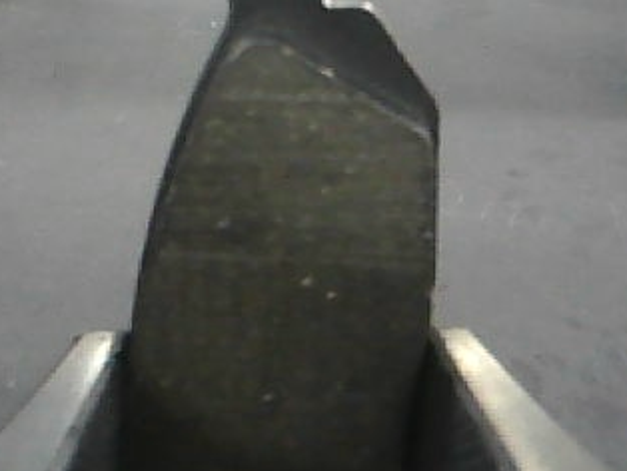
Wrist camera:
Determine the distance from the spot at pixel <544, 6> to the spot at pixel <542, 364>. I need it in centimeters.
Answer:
52.4 centimeters
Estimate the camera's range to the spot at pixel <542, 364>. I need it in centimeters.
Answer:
54.0 centimeters
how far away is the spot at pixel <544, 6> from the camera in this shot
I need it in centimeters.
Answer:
96.2 centimeters
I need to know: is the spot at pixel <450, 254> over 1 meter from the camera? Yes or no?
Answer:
No
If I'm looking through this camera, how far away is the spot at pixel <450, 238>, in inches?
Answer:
24.9 inches
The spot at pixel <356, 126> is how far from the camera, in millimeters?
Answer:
116 millimeters
